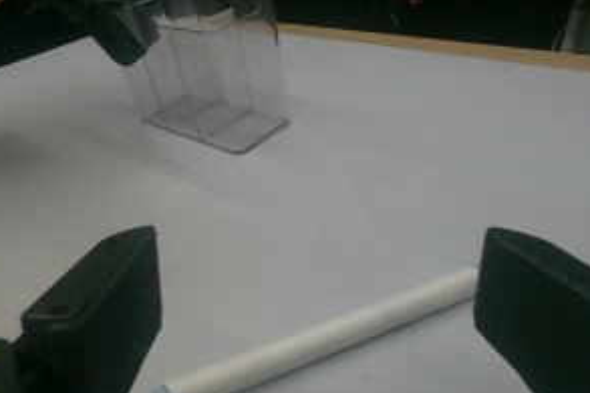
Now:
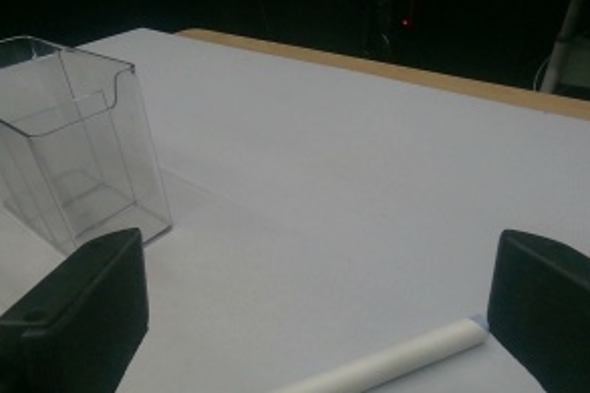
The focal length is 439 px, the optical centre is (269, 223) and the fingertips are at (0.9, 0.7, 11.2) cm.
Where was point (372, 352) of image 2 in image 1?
[370, 305]
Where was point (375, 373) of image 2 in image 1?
[372, 323]
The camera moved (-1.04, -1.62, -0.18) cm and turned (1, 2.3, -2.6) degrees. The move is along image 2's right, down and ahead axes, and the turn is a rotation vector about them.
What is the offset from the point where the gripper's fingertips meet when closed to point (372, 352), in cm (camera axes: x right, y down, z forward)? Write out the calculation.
In image 1: (370, 305)
Lens distortion: small
Corrected for the turn = (370, 305) rotated by (-1, -2.3, 2.6) degrees = (348, 316)
Disparity in y = 316 - 352 = -36 px
Pixels from centre = 316 - 223 = 93 px
Depth = (focal length * move down - pixels from centre * move ahead) / disparity = (439 * (-1.62) - 93 * (-0.18)) / (-36) = (-711.18 - (-16.74)) / (-36) = -694.44 / (-36) = 19.3 cm
Right of the camera = (x - centre x) * depth / focal length = (372 - 269) * 19.3 / 439 = 4.5 cm
Down from the camera = (y - centre y) * depth / focal length = (352 - 223) * 19.3 / 439 = 5.7 cm
Offset = (right, down, depth) - fingertips = (4.5, 5.7, 19.3) - (0.9, 0.7, 11.2) = (3.6, 5.0, 8.1) cm
Between the fingers? no
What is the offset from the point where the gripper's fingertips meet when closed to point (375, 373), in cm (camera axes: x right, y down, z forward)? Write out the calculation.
In image 1: (372, 323)
Lens distortion: small
Corrected for the turn = (372, 323) rotated by (-1, -2.3, 2.6) degrees = (349, 334)
Disparity in y = 334 - 373 = -39 px
Pixels from centre = 334 - 223 = 111 px
Depth = (focal length * move down - pixels from centre * move ahead) / disparity = (439 * (-1.62) - 111 * (-0.18)) / (-39) = (-711.18 - (-19.98)) / (-39) = -691.2 / (-39) = 17.7 cm
Right of the camera = (x - centre x) * depth / focal length = (375 - 269) * 17.7 / 439 = 4.3 cm
Down from the camera = (y - centre y) * depth / focal length = (373 - 223) * 17.7 / 439 = 6.0 cm
Offset = (right, down, depth) - fingertips = (4.3, 6.0, 17.7) - (0.9, 0.7, 11.2) = (3.4, 5.3, 6.5) cm
Between the fingers? no
